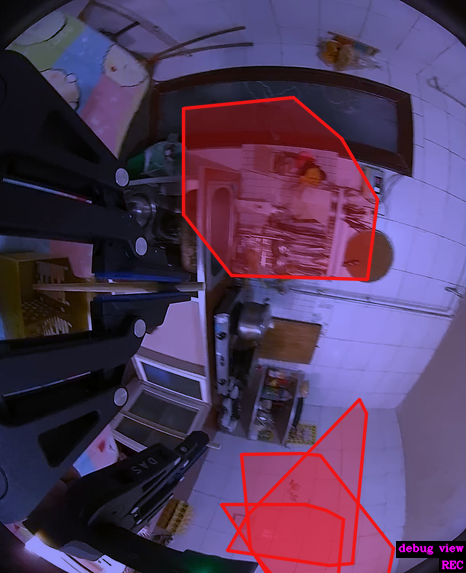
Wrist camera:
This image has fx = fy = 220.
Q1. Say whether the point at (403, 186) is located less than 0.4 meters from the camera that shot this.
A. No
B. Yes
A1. A

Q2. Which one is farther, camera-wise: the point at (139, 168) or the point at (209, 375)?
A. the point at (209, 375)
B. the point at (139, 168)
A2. A

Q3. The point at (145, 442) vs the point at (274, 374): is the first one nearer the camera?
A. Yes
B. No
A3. A

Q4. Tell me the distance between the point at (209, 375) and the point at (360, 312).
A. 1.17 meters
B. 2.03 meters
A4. A

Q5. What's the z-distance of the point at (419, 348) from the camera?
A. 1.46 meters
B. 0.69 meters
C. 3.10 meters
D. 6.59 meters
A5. A

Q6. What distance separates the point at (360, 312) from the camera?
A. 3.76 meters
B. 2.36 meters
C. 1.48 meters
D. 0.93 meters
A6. C

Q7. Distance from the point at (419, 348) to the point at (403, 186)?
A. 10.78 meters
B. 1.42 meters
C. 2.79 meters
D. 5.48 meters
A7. B

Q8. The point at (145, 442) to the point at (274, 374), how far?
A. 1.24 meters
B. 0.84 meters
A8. A

